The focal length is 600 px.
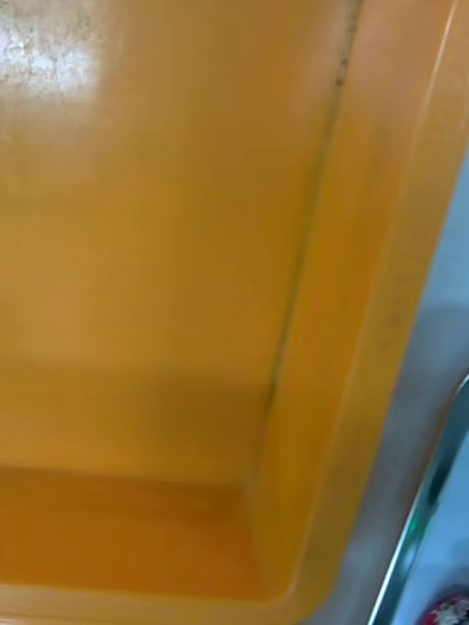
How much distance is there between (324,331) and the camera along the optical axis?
0.695ft

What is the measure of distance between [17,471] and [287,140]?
0.179m

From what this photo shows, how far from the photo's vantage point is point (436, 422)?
274 millimetres

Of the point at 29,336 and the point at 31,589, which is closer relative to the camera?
the point at 31,589

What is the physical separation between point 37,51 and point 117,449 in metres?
0.159

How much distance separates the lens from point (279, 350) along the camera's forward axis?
25.3cm

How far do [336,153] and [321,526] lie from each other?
131 mm

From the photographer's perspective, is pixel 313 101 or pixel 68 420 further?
pixel 68 420

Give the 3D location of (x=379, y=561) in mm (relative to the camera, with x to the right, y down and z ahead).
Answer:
(73, 125, 297)

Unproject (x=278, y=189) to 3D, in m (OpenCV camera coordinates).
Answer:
(0.016, -0.045, 0.231)

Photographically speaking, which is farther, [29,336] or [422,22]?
[29,336]

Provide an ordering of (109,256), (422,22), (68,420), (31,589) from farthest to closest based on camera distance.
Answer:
(68,420), (109,256), (31,589), (422,22)

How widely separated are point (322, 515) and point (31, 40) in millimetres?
188

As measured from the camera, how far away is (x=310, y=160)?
8.99 inches

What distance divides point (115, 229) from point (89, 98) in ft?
0.151

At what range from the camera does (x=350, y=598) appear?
30.4 cm

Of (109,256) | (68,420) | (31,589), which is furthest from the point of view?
(68,420)

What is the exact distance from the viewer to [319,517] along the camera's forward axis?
202 millimetres

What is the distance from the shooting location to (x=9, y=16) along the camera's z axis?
0.202 m

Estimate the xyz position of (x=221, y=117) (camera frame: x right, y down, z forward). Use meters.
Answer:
(-0.005, -0.069, 0.220)

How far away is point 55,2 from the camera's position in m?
0.203

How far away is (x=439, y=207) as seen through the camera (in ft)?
0.559

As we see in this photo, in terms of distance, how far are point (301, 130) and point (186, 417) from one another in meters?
0.124
